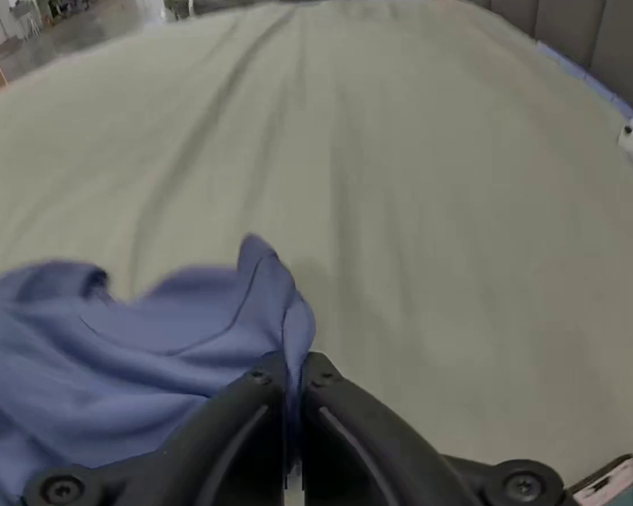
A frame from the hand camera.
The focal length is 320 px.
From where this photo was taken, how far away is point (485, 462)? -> roughly 13.7 cm
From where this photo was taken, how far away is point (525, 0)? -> roughly 44.0 cm
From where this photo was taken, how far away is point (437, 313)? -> roughly 18.6 cm
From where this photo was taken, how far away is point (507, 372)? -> roughly 16.3 cm
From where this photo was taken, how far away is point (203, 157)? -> roughly 26.9 cm
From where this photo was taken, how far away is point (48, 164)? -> roughly 28.4 cm
